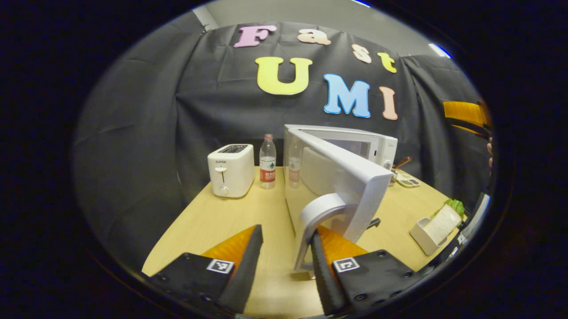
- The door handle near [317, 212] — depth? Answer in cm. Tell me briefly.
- I'd estimate 11.6 cm.
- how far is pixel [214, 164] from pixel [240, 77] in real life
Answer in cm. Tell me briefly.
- roughly 61.1 cm
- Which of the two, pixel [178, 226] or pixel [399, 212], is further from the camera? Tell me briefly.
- Pixel [399, 212] is more distant.
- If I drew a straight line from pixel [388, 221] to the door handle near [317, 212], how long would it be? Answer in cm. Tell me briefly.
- approx 42.8 cm
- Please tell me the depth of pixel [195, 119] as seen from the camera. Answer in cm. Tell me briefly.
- The camera is 69.8 cm from pixel [195, 119].
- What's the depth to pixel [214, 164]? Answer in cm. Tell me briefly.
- Approximately 44.7 cm.
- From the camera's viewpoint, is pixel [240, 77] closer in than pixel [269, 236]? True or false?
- false
